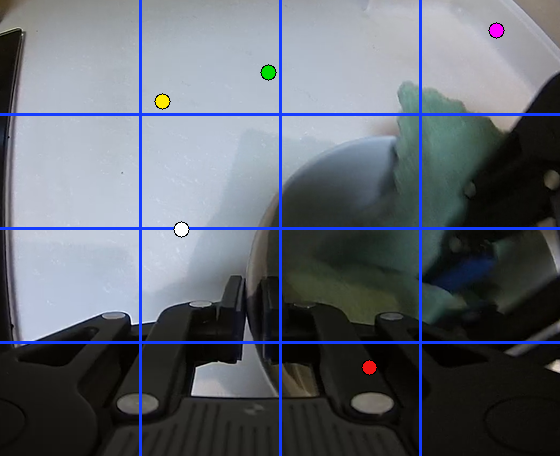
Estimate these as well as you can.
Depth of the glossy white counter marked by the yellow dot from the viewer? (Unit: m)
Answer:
0.276 m
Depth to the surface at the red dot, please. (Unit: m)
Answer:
0.073 m
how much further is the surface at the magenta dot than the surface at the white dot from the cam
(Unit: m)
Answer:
0.139 m
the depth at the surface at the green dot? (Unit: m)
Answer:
0.304 m
